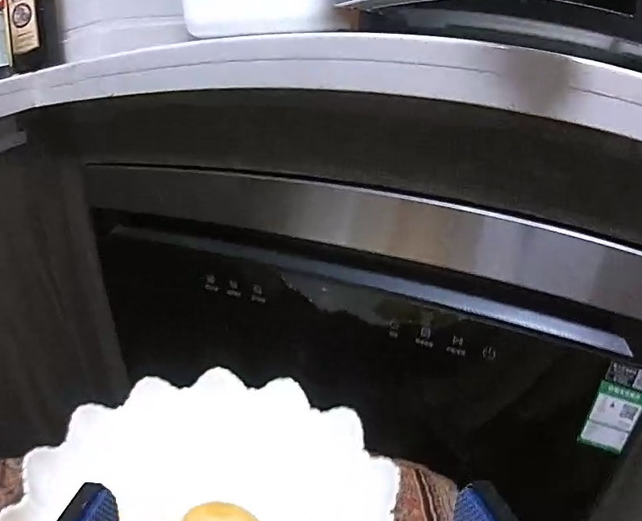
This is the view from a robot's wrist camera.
What's the depth of point (528, 175) in this frame?

approximately 31.8cm

Who's closer to the camera, point (554, 237) or point (348, 374)?

point (554, 237)

Would you say point (280, 363) is behind point (394, 64), depth-wise, from the camera's view?

yes

